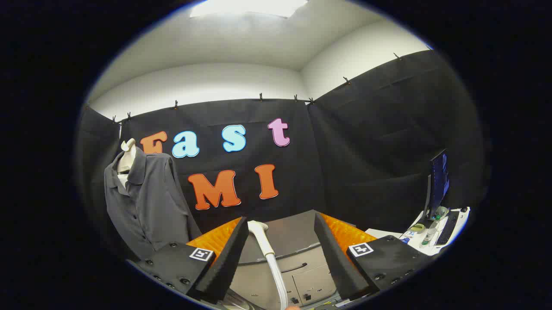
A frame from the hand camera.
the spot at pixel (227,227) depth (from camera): 4.5 inches
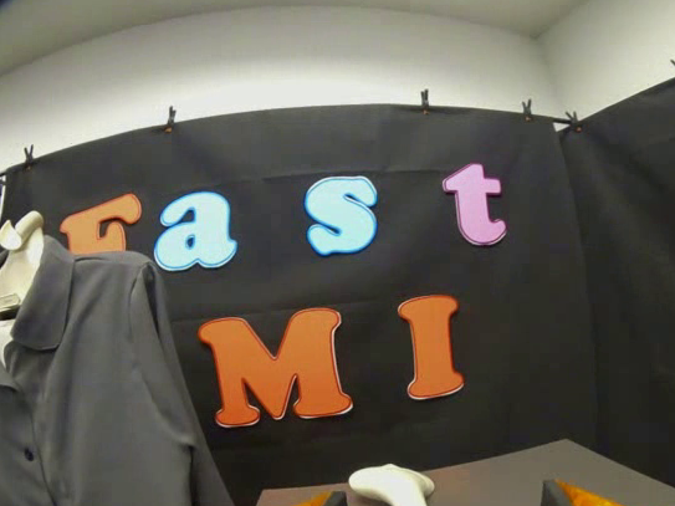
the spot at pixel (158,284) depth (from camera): 17.6 inches
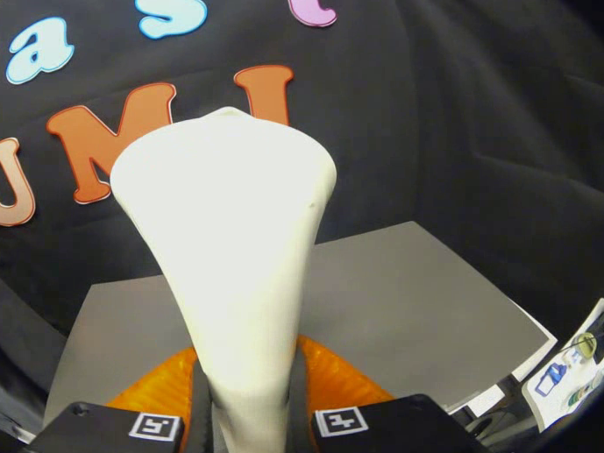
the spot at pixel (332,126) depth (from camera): 33.4 inches
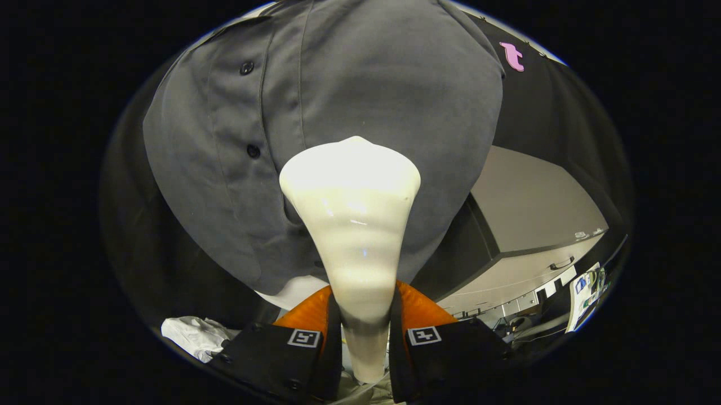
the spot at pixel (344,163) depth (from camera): 4.5 inches
